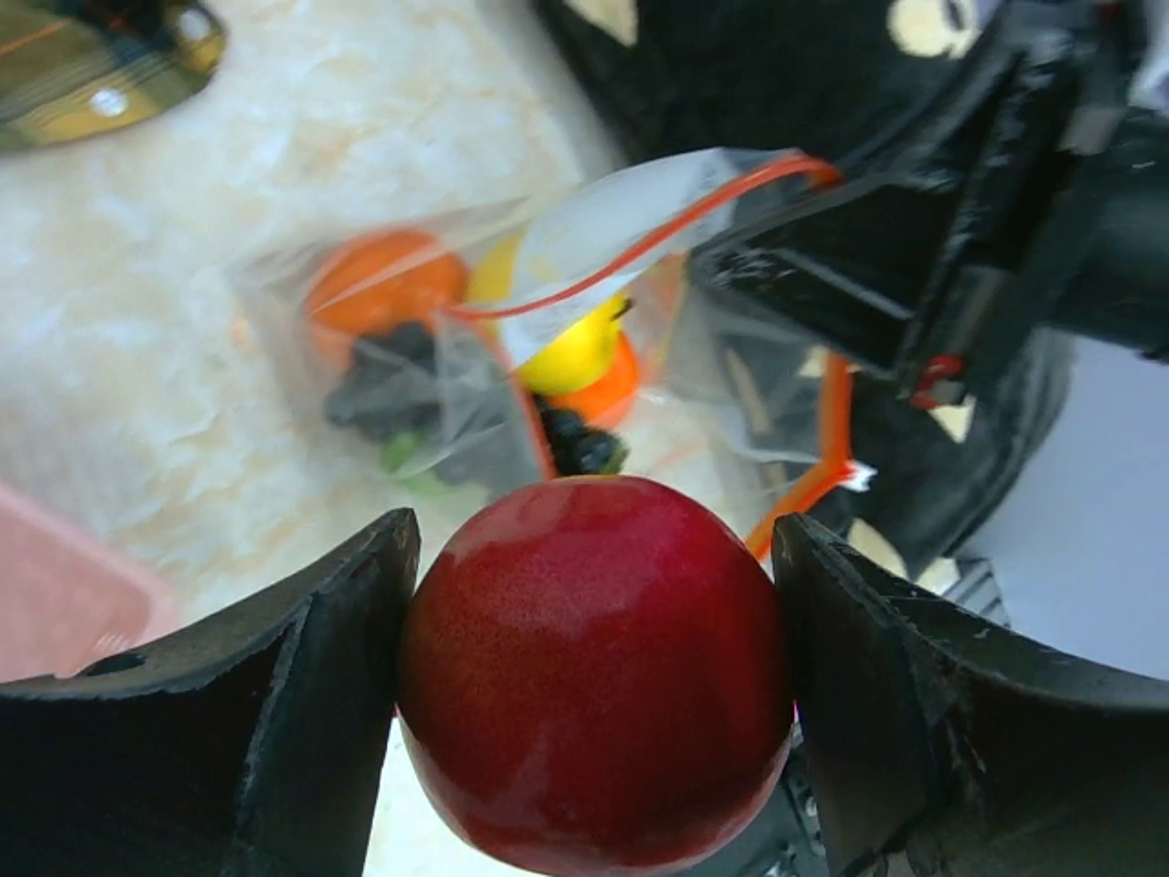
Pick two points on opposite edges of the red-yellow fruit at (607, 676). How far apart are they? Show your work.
True span: about 6.6 cm
Endpoints: (401, 685), (786, 669)
Span in pixels = sqrt((786 - 401)^2 + (685 - 669)^2) = 385 px
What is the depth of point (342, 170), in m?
0.400
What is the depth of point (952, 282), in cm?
18.7
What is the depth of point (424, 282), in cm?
33.9
